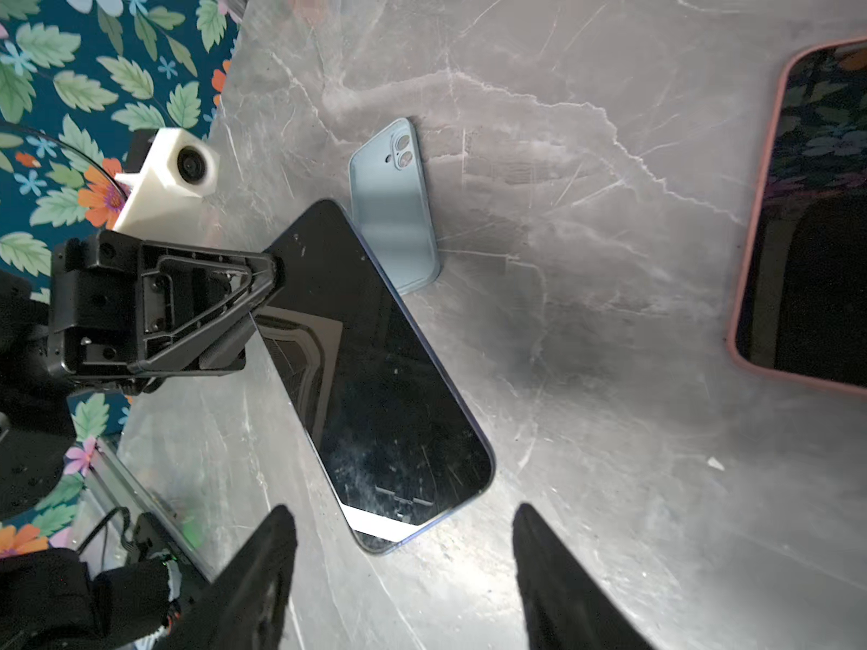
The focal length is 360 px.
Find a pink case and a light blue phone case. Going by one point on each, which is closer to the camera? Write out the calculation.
Pink case: pixel (823, 225), depth ≈ 16.1 cm
Light blue phone case: pixel (393, 207), depth ≈ 32.3 cm
Compare the depths: 16.1 < 32.3
Answer: pink case
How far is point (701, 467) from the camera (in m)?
0.174
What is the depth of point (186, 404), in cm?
45.7
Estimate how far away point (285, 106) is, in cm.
46.7
